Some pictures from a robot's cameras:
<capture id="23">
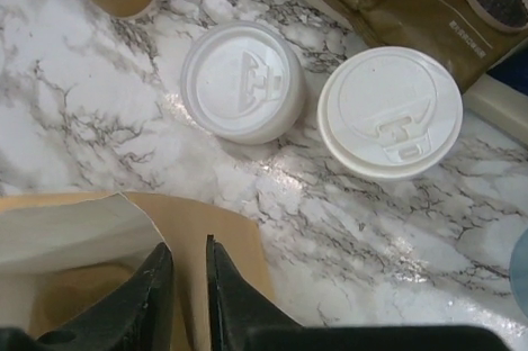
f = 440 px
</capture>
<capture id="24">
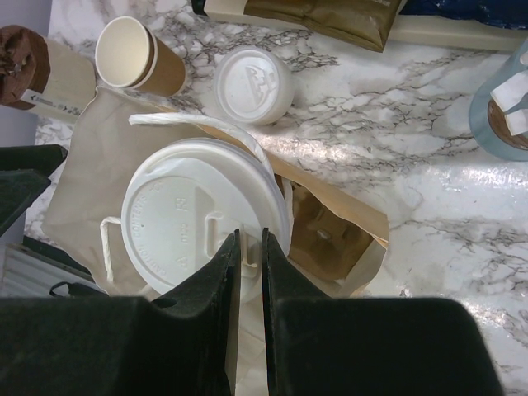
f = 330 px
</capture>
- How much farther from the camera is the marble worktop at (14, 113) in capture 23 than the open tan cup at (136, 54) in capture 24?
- 6.9 cm
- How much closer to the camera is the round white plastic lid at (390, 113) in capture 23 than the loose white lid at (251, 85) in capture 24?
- 12.8 cm
